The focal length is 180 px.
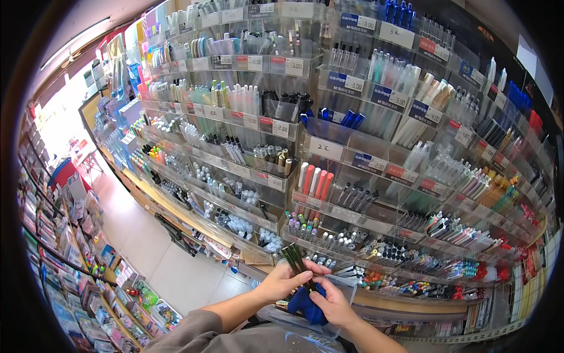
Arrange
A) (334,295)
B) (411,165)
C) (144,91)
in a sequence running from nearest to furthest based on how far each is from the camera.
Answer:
(411,165), (334,295), (144,91)

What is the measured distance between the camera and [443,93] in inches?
6.68

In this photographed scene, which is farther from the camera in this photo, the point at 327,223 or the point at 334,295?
the point at 327,223

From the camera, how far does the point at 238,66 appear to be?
0.276 metres

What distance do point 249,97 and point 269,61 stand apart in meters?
0.072

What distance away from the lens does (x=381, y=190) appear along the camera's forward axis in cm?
31.8

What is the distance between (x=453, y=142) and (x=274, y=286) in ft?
1.332

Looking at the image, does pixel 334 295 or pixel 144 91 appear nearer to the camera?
pixel 334 295

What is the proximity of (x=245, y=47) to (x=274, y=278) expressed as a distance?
0.413 m

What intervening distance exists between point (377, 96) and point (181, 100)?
1.361 feet

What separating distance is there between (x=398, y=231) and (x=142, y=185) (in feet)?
3.566

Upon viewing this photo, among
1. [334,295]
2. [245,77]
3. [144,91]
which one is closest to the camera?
[334,295]

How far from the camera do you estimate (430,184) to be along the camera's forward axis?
24.1cm

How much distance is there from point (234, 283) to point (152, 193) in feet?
3.324

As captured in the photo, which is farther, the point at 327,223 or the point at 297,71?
the point at 327,223

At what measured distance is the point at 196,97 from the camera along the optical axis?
0.326m

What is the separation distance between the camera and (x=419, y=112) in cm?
21.1

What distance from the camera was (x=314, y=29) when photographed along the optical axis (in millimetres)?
234

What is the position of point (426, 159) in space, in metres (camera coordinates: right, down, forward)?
(0.233, -0.031, 0.252)

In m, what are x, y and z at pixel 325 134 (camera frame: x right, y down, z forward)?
(0.052, -0.068, 0.281)

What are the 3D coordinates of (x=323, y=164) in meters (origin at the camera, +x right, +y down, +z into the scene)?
(0.056, -0.023, 0.326)

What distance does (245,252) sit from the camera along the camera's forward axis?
52.0 cm

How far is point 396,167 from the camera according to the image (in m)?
0.253
